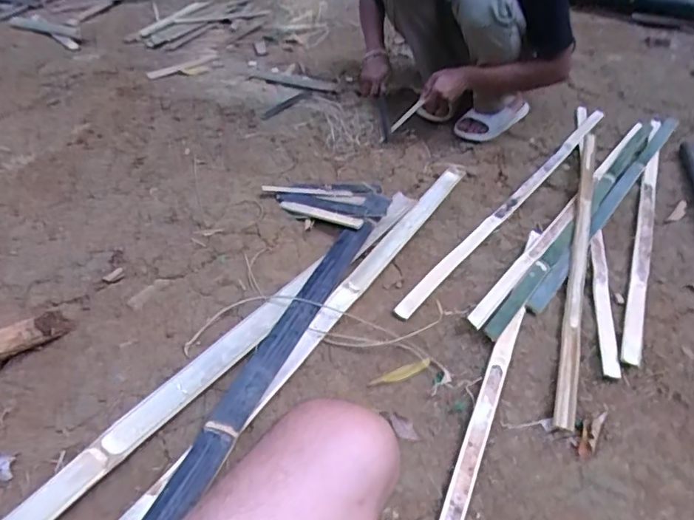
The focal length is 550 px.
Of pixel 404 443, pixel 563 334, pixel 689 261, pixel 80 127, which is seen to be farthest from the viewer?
pixel 80 127

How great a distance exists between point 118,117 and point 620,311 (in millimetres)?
1236

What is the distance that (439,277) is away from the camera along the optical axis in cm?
111.0

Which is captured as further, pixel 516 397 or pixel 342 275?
pixel 342 275

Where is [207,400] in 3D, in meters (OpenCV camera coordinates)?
(-0.227, 0.228, 0.892)

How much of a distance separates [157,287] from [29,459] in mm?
364

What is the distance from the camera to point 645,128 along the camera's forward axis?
1.615 metres

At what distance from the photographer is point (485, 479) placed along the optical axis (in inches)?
32.41

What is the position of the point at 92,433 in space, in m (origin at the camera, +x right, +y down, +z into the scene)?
(-0.392, 0.266, 0.845)

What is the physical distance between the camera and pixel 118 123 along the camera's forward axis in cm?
139.8

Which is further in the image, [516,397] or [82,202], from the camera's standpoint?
[82,202]

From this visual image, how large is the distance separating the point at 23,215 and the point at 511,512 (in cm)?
112.6

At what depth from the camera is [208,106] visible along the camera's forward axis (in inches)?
57.71

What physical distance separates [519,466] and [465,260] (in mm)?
449

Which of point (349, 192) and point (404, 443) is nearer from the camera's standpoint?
point (404, 443)

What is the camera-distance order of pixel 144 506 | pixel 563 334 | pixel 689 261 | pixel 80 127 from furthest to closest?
pixel 80 127 > pixel 689 261 > pixel 563 334 > pixel 144 506

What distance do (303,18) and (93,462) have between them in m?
1.493

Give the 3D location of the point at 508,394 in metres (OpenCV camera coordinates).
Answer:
(0.273, 0.227, 0.926)

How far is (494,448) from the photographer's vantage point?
85.6cm

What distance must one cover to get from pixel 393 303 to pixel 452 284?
136 millimetres

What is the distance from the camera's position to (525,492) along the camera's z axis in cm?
81.1

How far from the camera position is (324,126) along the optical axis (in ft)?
4.613

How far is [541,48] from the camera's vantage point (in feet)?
4.615
